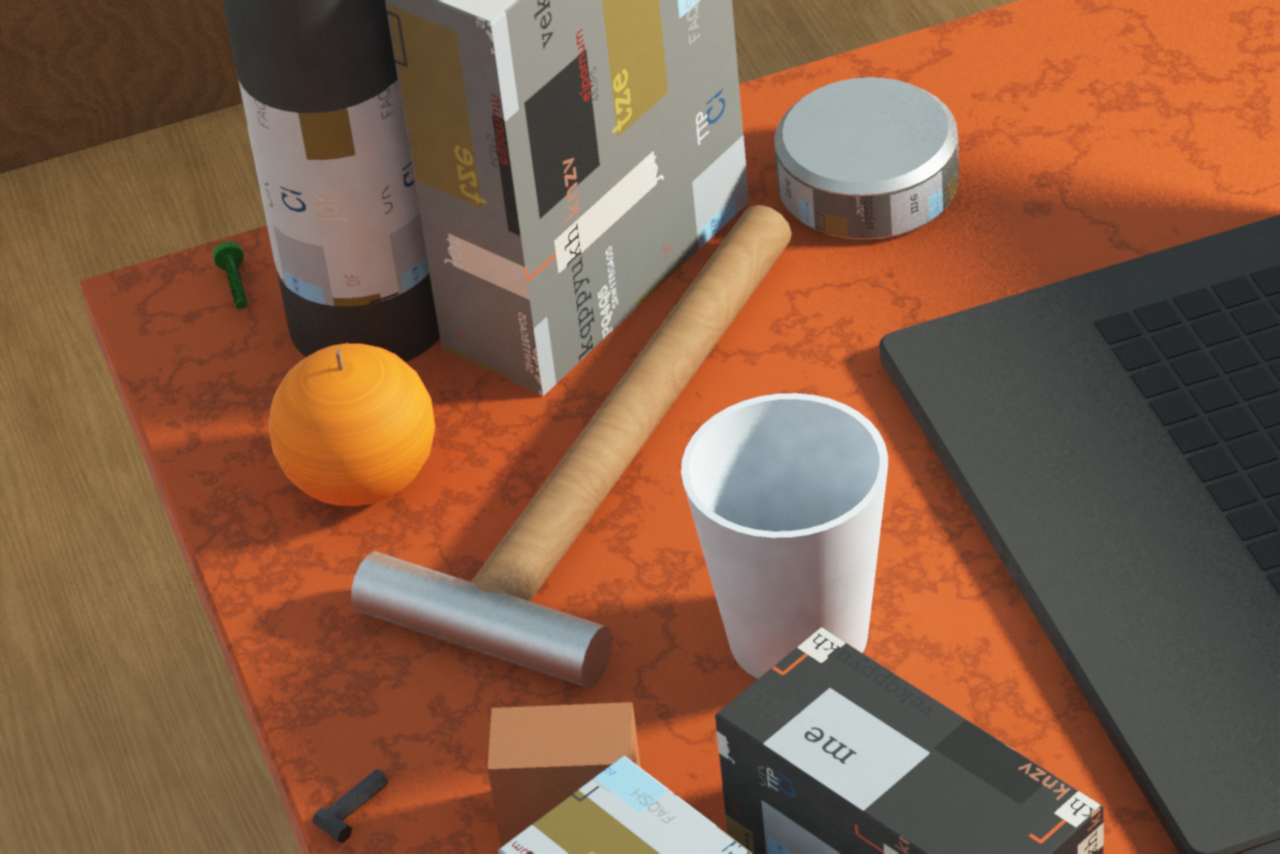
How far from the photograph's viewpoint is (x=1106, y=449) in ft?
5.246

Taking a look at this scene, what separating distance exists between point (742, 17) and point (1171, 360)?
1792 mm

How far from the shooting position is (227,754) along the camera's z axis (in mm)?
2788

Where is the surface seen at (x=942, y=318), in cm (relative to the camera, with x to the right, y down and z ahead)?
(13.5, -4.8, 166.8)

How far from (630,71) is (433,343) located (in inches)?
6.49

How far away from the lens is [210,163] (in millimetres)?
3301

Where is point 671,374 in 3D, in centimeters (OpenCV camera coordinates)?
(1.4, -2.3, 164.3)

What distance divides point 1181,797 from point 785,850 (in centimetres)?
15.7

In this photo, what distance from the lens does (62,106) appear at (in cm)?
328.9

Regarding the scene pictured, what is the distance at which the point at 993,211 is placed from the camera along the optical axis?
1737 mm

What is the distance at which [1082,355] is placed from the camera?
1.643 meters

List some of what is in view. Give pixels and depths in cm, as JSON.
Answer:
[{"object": "cup", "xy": [787, 490], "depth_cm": 153.8}, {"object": "block", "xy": [552, 756], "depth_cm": 145.1}]

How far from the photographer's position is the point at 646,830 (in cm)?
138.8

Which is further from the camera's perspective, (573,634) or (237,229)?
(237,229)

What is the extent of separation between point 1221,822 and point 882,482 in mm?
186

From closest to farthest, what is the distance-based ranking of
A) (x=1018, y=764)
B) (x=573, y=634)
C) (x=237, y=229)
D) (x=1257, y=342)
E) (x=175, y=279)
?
1. (x=1018, y=764)
2. (x=573, y=634)
3. (x=1257, y=342)
4. (x=175, y=279)
5. (x=237, y=229)

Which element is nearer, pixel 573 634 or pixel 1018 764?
pixel 1018 764

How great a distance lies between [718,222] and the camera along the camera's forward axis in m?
1.739
